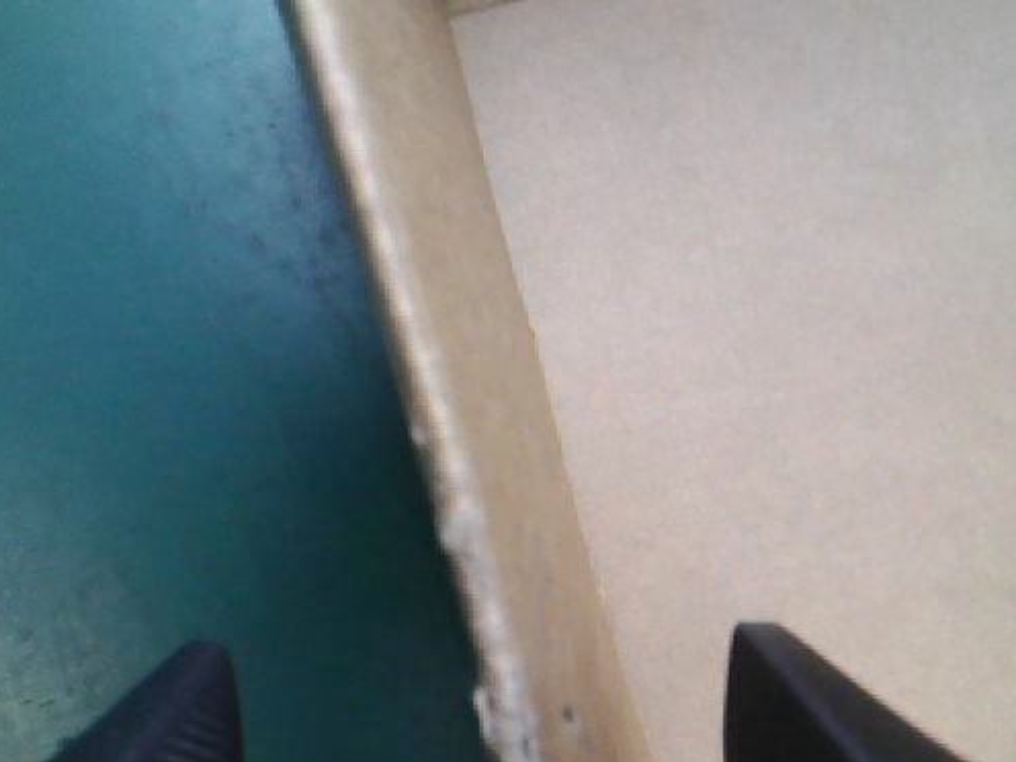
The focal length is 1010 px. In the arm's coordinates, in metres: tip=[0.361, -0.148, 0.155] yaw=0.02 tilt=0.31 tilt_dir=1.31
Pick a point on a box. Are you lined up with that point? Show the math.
Box: at (758, 285)
Where the gripper would land: (443, 579)
Error right in the image ≈ 0.060 m
Error up in the image ≈ 0.055 m
Image right, in the arm's axes = (cos(yaw), sin(yaw)) = (cos(0.02), sin(0.02)) = (1.000, 0.020)
Image up, in the arm's axes = (-sin(yaw), cos(yaw)) = (-0.020, 1.000)
Move = error right × image right + error up × image up = 0.060 × (1.000, 0.020) + 0.055 × (-0.020, 1.000) = (0.059, 0.056) m
New position = tip + move = (0.361, -0.148) + (0.059, 0.056) = (0.420, -0.092) m
Length of the move = √(0.059² + 0.056²) = 0.081 m
Lined up (within 0.02 m)? 0.081 ≥ 0.02, so no
